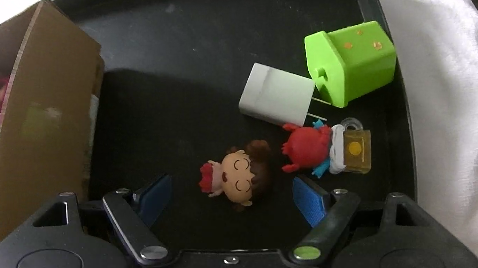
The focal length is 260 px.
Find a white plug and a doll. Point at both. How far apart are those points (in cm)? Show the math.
White plug: at (276, 95), depth: about 17.2 cm
Doll: at (241, 173), depth: about 15.0 cm
Difference in the image plane: about 5.3 cm
Depth difference = 17.2 - 15.0 = 2.2 cm
Straight-line distance = sqrt(difference in the image plane^2 + depth difference^2) = sqrt(5.3^2 + 2.2^2) = 5.7 cm
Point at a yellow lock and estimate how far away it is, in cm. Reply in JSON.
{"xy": [356, 151], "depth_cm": 14.9}
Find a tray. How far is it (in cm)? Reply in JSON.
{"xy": [207, 26], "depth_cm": 22.3}
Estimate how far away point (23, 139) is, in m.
0.117
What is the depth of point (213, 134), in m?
0.187
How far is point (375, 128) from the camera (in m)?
0.169
